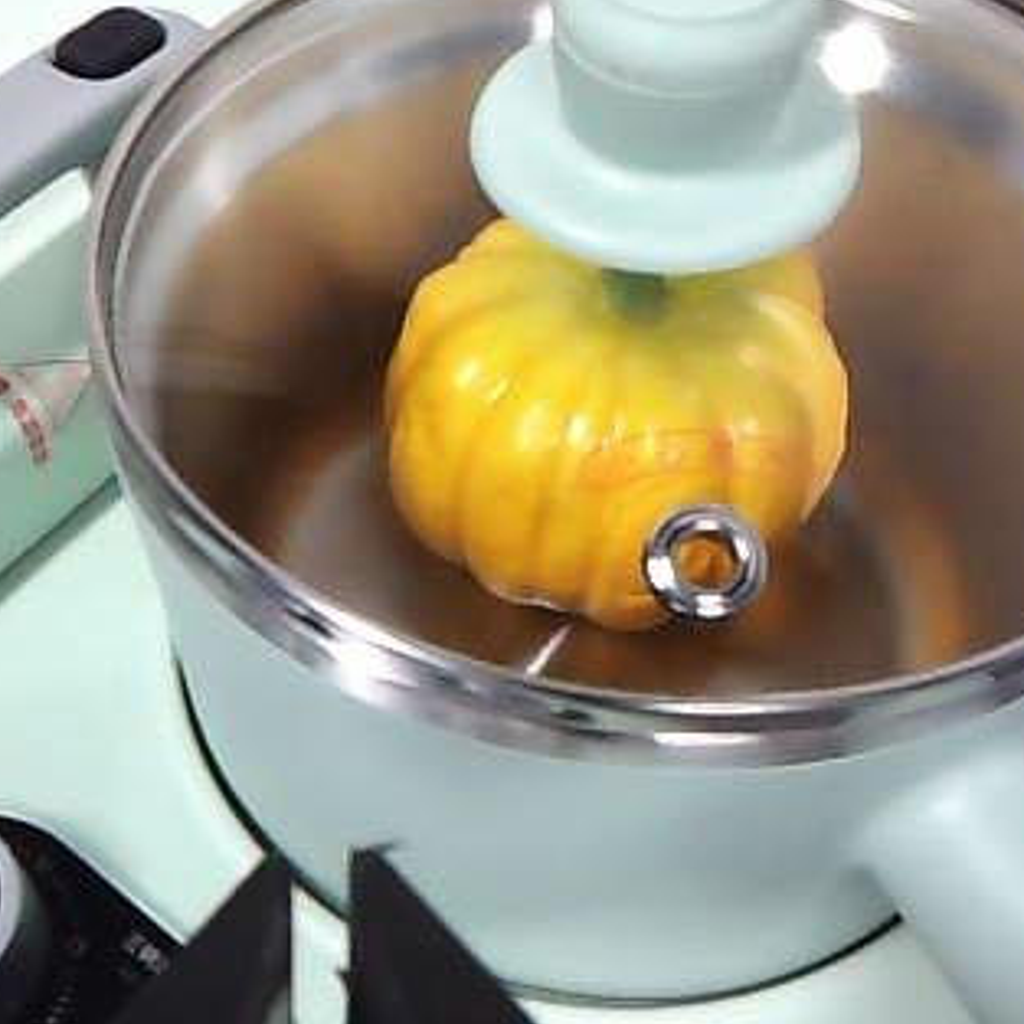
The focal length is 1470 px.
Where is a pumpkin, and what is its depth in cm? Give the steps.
Location: (567, 400)
Edge pixels: (387, 405), (839, 455)
Apparent span = sqrt((839 - 387)^2 + (455 - 405)^2) = 455 px
Real span: about 7.9 cm
Distance = focal length * real span / apparent span = 1470 * 7.9 / 455 = 25.5 cm
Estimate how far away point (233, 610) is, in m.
0.186
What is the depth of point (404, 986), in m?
0.096
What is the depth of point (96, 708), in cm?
27.1
